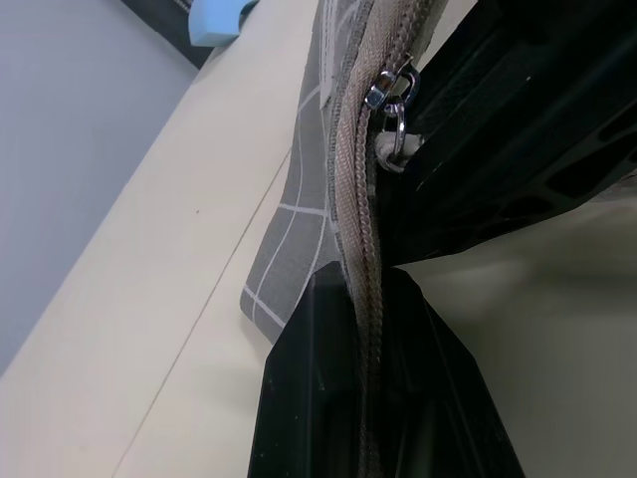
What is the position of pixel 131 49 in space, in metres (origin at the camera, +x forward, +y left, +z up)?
(0.715, 0.344, 0.353)

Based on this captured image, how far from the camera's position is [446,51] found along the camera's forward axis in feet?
0.204

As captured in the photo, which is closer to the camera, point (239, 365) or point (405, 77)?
point (405, 77)

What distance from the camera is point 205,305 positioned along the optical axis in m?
0.212

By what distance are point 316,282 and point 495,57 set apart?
0.155 ft

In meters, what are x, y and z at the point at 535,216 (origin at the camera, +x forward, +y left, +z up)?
(0.075, -0.042, 0.005)

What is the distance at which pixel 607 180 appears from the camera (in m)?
0.066

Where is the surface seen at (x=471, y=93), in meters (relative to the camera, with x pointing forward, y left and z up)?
(0.057, -0.022, 0.022)

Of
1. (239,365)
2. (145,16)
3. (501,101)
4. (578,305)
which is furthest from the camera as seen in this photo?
(145,16)

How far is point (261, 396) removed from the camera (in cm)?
5.9

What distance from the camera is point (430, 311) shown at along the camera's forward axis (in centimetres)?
7.0

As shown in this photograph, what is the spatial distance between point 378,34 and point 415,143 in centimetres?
1.9

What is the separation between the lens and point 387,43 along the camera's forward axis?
0.064 meters

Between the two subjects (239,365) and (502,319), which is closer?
(502,319)

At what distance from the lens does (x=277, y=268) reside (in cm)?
14.2

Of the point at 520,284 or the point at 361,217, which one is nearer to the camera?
the point at 361,217

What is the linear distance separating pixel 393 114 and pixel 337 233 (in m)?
0.022

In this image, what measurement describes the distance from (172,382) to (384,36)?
0.187 metres

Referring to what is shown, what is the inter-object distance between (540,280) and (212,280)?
17.1cm

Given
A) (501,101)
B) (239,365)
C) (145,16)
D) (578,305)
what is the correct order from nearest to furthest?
(501,101) < (578,305) < (239,365) < (145,16)

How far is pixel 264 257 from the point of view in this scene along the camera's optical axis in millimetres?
156

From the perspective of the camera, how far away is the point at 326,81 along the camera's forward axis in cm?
12.7

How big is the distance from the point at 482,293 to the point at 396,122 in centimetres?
5.4
